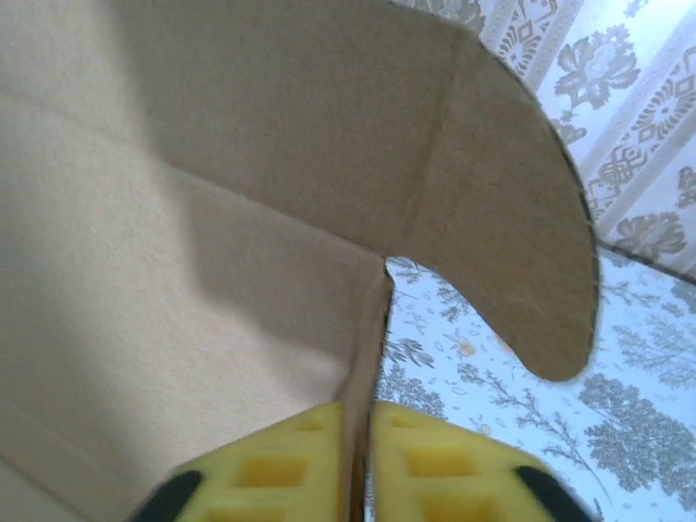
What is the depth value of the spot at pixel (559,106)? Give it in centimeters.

41 cm.

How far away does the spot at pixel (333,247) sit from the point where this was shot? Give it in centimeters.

11 cm.

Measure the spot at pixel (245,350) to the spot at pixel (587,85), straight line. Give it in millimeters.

401 mm.

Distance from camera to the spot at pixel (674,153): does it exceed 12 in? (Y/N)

Y.

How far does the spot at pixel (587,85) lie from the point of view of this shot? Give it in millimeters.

386 mm.

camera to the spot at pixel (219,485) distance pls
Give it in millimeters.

60 mm.

